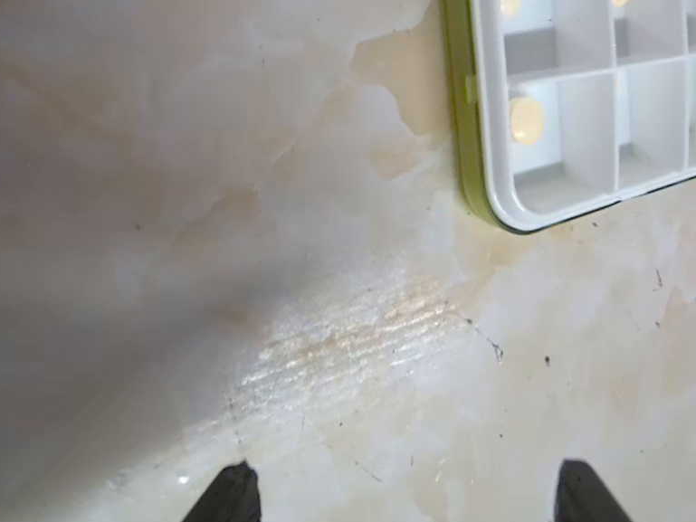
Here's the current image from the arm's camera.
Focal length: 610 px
Please tell me the depth of the square yellow-green pillbox located at [593, 79] as seen from the camera. I need it in centimeters. Answer: Around 14.2 centimetres
Estimate the distance that separates the surface at [333, 520] and the square yellow-green pillbox located at [593, 79]. I need it in centimeters. Answer: Around 11.6 centimetres
Need depth of the surface at [104, 188] from the camera. I need it in centimeters. Answer: Around 11.3 centimetres
Along the camera's viewing axis, how much farther is the surface at [655, 418] than the surface at [333, 520], in centimeters? Answer: Around 5.0 centimetres
Guess how far the surface at [191, 144] is from the lens. I need it in centimeters. Answer: Around 11.8 centimetres
